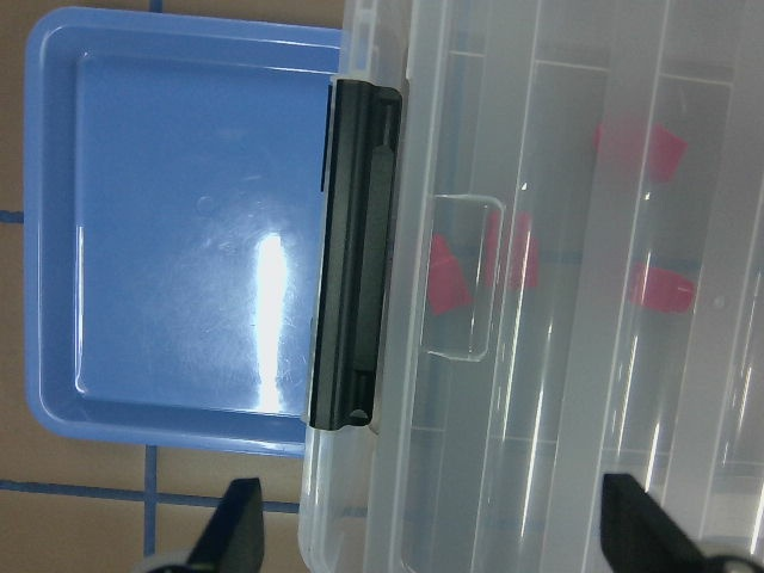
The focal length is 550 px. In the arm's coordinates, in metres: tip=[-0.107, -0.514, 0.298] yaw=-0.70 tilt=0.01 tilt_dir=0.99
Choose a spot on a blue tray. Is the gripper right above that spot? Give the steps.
Blue tray: pixel (173, 203)
Where the gripper would land: (403, 321)
Gap right in the image ~ -0.183 m
Gap up in the image ~ 0.099 m
Image right, in the arm's axes = (cos(yaw), sin(yaw)) = (cos(-0.70), sin(-0.70)) = (0.765, -0.644)
Image up, in the arm's axes = (-sin(yaw), cos(yaw)) = (0.644, 0.765)
Move = gap right * image right + gap up * image up = -0.183 * (0.765, -0.644) + 0.099 * (0.644, 0.765) = (-0.076, 0.194) m
New position = tip + move = (-0.107, -0.514) + (-0.076, 0.194) = (-0.183, -0.320) m
Distance to move = sqrt((-0.076)**2 + 0.194**2) = 0.208 m
Lined up (within 0.02 m)? 0.208 >= 0.02, so no
